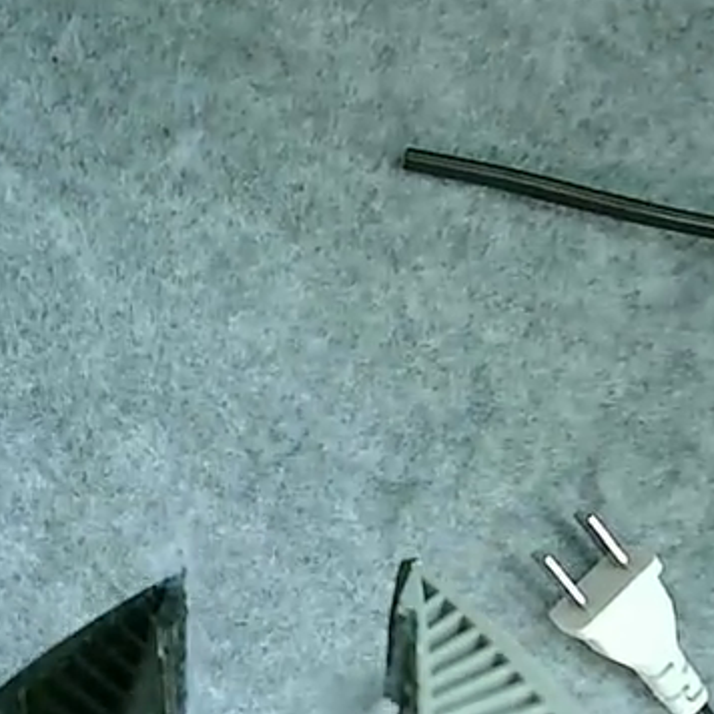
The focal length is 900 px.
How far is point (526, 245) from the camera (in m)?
0.186
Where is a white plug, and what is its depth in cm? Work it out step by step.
Pixel: (620, 612)
Edge pixels: (603, 654), (661, 577)
Size in the image = √((661 - 603)² + (654 - 577)²) = 96 px
Real size ≈ 2.0 cm
Distance = focal length · real size / size in the image = 900 · 2.0 / 96 = 18.8 cm
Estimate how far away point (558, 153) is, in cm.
18.3
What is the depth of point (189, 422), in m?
0.187
